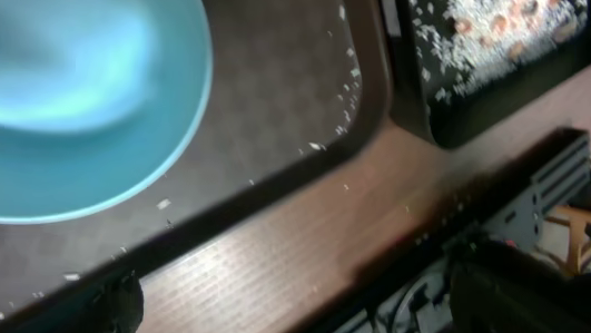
Operator: From where this photo was taken, how far away is the surface at (x=92, y=131)? Measure in metres. Number only.
Robot: 0.163
Operator: At what distance from the camera does the surface at (x=52, y=199) appear? Measure in metres. Number only.
Robot: 0.141
Operator: Tell me the distance from the camera to the surface at (x=28, y=16). Measure in metres. Number only.
Robot: 0.143
